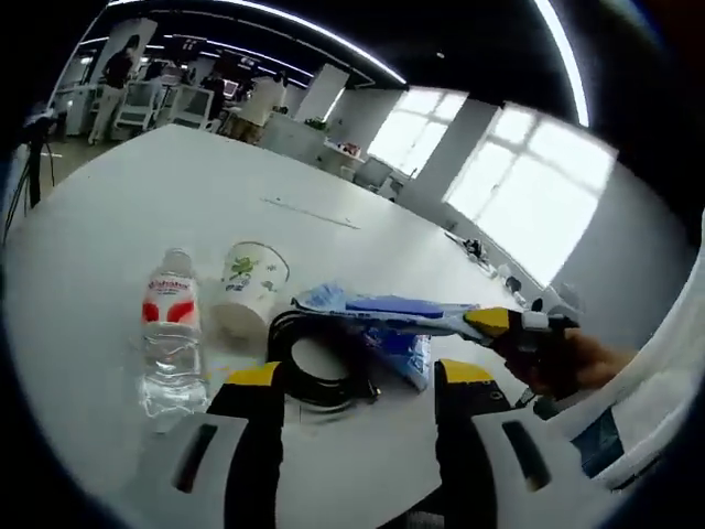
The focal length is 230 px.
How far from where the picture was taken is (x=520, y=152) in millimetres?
2078

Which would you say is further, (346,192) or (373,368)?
(346,192)

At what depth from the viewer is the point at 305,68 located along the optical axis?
13.957ft

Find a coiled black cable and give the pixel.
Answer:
(320, 364)

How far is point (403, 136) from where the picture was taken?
3808mm

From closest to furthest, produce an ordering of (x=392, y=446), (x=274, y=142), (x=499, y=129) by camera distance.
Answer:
(x=392, y=446)
(x=274, y=142)
(x=499, y=129)

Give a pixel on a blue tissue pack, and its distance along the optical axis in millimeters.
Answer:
[399, 351], 273 millimeters

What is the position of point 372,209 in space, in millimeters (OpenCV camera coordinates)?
(52, -211, 924)

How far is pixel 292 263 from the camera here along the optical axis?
0.346 metres

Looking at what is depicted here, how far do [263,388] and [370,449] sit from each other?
157mm

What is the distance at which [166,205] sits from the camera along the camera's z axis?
27.2 cm

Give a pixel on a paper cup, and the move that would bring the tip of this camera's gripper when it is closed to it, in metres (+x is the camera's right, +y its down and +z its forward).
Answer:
(248, 298), offset (-0.090, -0.021, 0.052)

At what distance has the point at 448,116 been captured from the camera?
3.009 metres

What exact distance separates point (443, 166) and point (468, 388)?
340.7cm

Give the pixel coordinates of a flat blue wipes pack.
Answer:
(386,311)

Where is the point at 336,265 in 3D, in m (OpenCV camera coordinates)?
(-0.042, 0.005, 0.417)

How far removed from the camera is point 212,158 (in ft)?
1.714

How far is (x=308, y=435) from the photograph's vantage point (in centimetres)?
15.3

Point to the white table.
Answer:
(99, 220)

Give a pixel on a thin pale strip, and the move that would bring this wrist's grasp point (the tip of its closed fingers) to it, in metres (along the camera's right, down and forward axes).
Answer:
[310, 213], offset (-0.119, -0.170, 0.427)

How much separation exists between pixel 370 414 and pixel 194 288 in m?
0.203

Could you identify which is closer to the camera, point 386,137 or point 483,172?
point 483,172

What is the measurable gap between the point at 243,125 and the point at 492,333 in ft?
9.561
